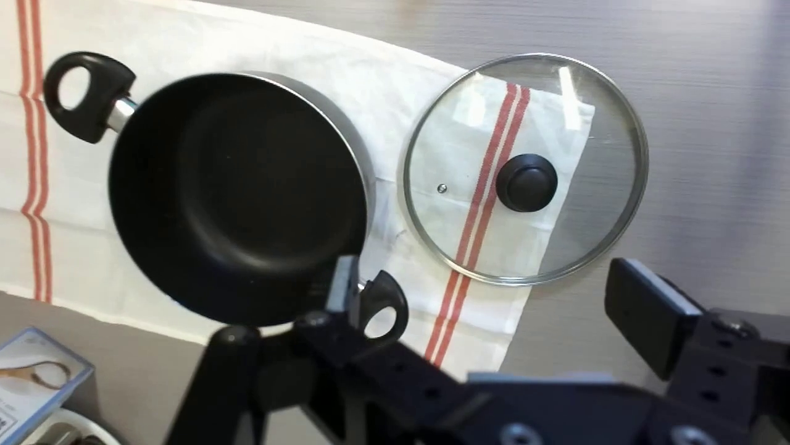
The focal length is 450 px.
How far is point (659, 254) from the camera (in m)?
0.50
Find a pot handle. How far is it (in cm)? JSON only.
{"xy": [83, 119], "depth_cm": 40.1}
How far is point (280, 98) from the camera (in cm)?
47.6
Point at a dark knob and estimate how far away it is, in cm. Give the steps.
Location: (528, 173)
Edge pixels: (496, 182), (557, 182)
Apparent size = 557 - 496 = 61 px
Physical size ~ 5.7 cm
Distance = focal length * physical size / apparent size = 450 * 5.7 / 61 = 42.0 cm
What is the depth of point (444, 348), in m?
0.57
